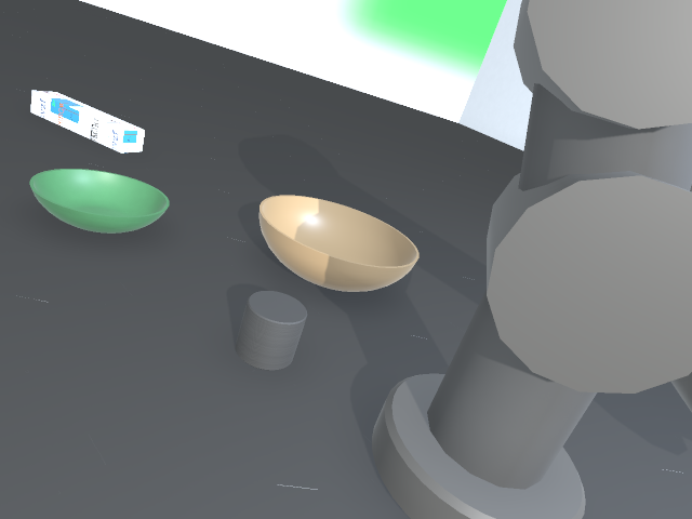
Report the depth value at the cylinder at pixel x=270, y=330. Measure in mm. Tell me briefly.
The estimated depth of the cylinder at pixel x=270, y=330 from the camera is 362 mm.
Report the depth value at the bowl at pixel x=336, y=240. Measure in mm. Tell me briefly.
The estimated depth of the bowl at pixel x=336, y=240 from the camera is 644 mm.
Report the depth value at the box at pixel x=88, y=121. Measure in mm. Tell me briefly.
The estimated depth of the box at pixel x=88, y=121 from the camera is 752 mm.
